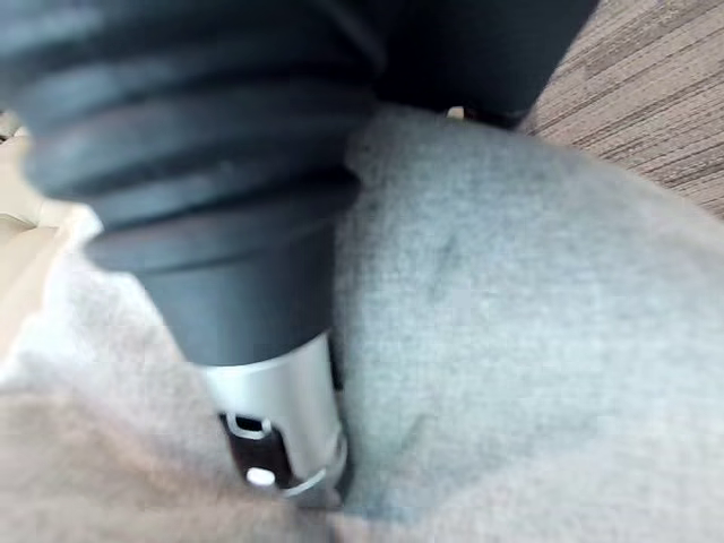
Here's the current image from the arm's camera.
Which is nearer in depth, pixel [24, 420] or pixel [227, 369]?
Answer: pixel [227, 369]
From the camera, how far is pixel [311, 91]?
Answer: 0.089 meters
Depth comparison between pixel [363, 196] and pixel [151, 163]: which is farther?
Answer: pixel [363, 196]
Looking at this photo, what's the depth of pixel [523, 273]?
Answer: 0.080 meters
